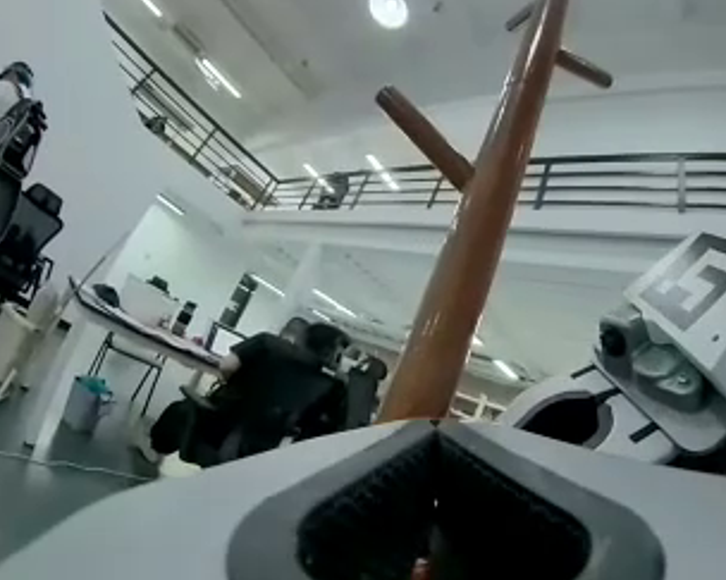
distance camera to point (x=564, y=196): 11 ft
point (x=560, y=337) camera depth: 16 ft
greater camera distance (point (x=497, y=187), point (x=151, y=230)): point (x=151, y=230)
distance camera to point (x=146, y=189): 13 ft
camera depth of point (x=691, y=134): 8 ft
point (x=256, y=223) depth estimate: 21 ft
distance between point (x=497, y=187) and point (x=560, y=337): 18 ft
